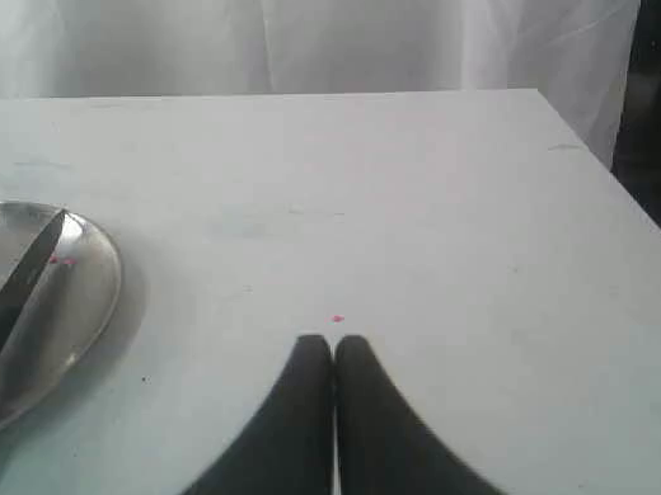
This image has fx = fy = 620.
the surface at <42, 50> z distance from camera (m): 0.763
far object the surface at <26, 273> vs the surface at <448, 394>: surface at <26, 273>
depth of the surface at <226, 75> (m): 0.780
